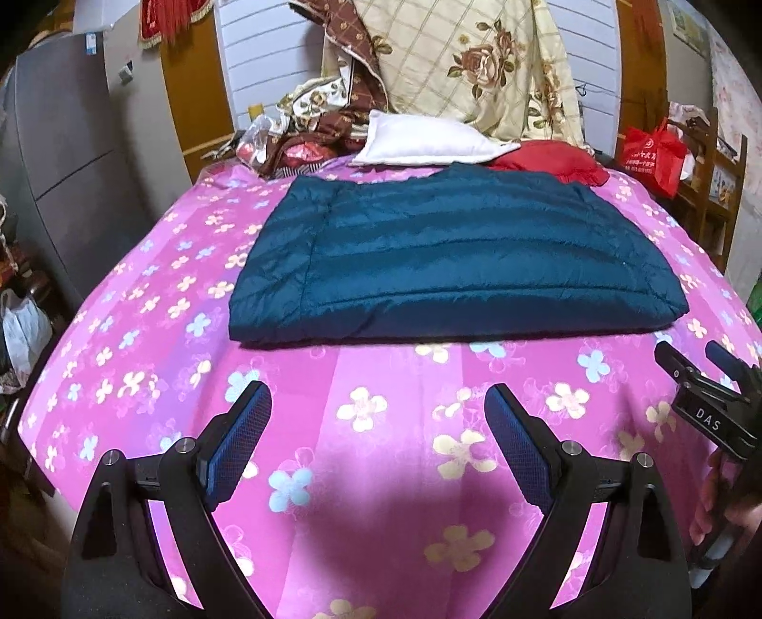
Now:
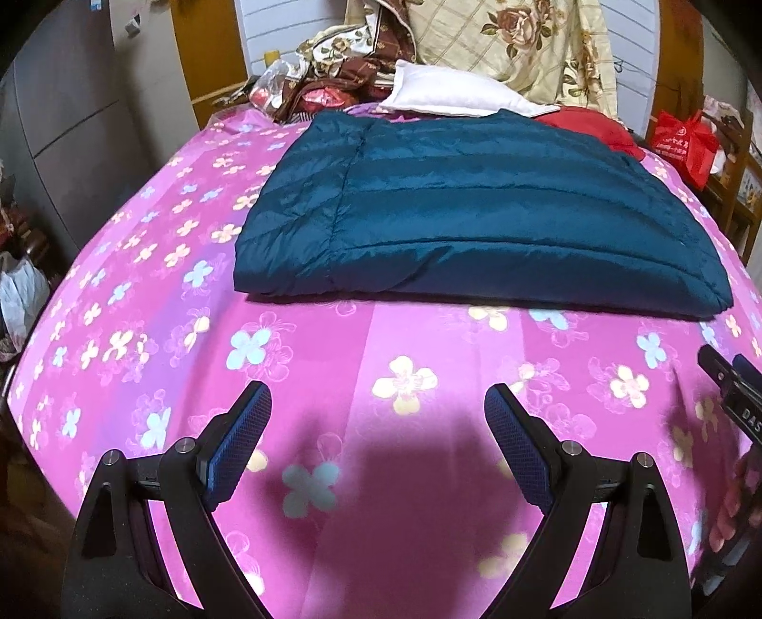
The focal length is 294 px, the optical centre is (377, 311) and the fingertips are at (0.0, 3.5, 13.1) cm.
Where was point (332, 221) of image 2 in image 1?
[302, 284]
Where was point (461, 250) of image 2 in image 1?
[399, 302]
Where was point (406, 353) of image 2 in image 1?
[364, 385]
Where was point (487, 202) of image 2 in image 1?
[422, 259]
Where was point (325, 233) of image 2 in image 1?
[297, 294]
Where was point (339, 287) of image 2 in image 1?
[311, 335]
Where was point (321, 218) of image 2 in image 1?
[294, 282]
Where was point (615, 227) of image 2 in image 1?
[547, 264]
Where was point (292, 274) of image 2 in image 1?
[274, 326]
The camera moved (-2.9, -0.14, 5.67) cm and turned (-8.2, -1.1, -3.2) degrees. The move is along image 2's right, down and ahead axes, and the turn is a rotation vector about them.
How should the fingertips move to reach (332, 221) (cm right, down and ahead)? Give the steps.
Match in image 1: (302, 284)
Lens distortion: small
Corrected for the turn = (302, 284) rotated by (8.2, 1.1, 3.2) degrees = (309, 237)
Parallax in x = 309 - 332 = -23 px
Pixels from centre = 309 - 377 = -68 px
Depth = (focal length * move right - pixels from centre * move ahead) / parallax = (294 * (-2.9) - (-68) * 5.67) / (-23) = (-852.6 - (-385.56)) / (-23) = -467.04 / (-23) = 20.3 cm
Right of the camera ≈ -3.2 cm
Down from the camera ≈ -6.5 cm
From the fingertips = (right, down, depth) - fingertips = (-3.2, -6.5, 20.3) - (0.0, 3.5, 13.1) = (-3.2, -10.0, 7.2) cm
Is that point where the fingertips would close? no
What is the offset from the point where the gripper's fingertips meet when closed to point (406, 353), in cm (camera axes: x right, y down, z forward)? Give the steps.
Match in image 1: (364, 385)
Lens distortion: small
Corrected for the turn = (364, 385) rotated by (8.2, 1.1, 3.2) degrees = (367, 341)
Parallax in x = 367 - 406 = -39 px
Pixels from centre = 367 - 377 = -10 px
Depth = (focal length * move right - pixels from centre * move ahead) / parallax = (294 * (-2.9) - (-10) * 5.67) / (-39) = (-852.6 - (-56.7)) / (-39) = -795.9 / (-39) = 20.4 cm
Right of the camera = (x - centre x) * depth / focal length = (406 - 377) * 20.4 / 294 = 2.0 cm
Down from the camera = (y - centre y) * depth / focal length = (353 - 311) * 20.4 / 294 = 2.9 cm
From the fingertips = (right, down, depth) - fingertips = (2.0, 2.9, 20.4) - (0.0, 3.5, 13.1) = (2.0, -0.6, 7.3) cm
Is that point where the fingertips would close? no
